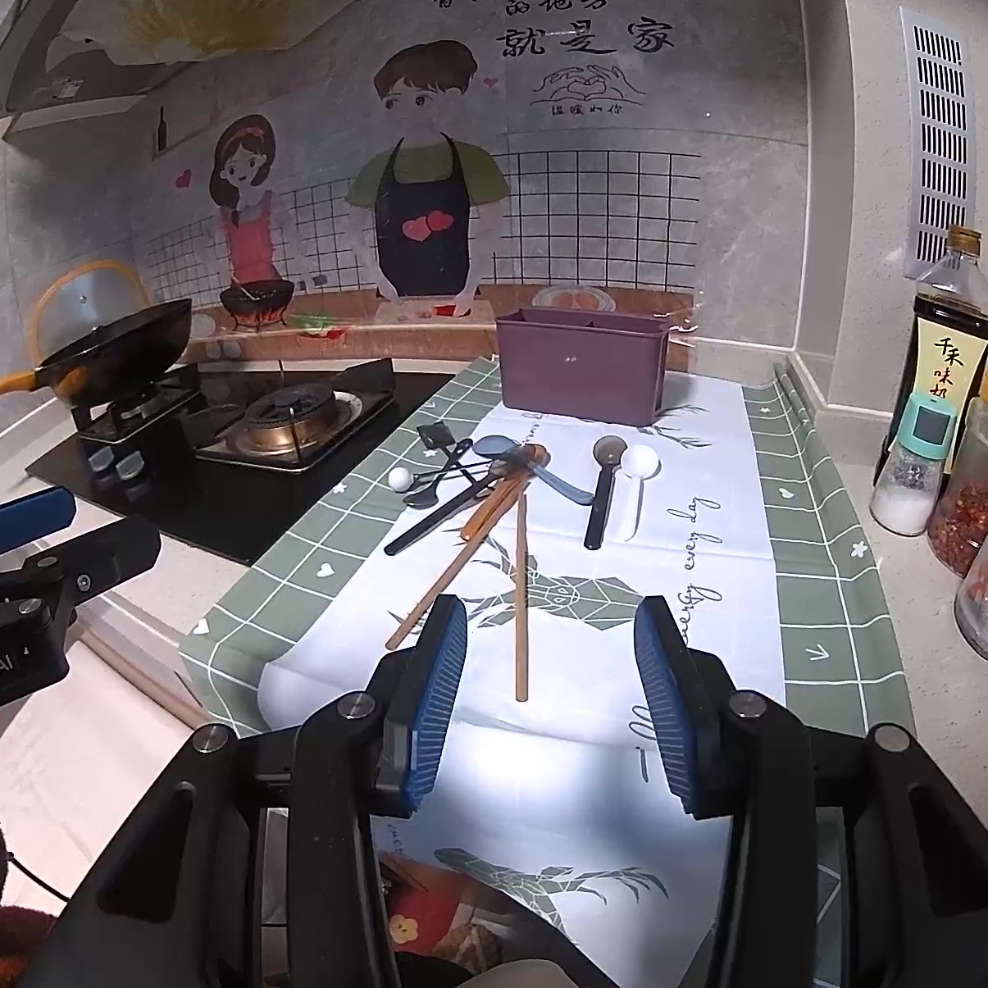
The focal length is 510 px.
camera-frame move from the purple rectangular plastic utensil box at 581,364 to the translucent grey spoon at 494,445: 3 inches to the left, 4 inches down and 2 inches back
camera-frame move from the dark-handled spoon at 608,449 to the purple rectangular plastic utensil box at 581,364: 1 inch to the left, 4 inches up and 2 inches forward
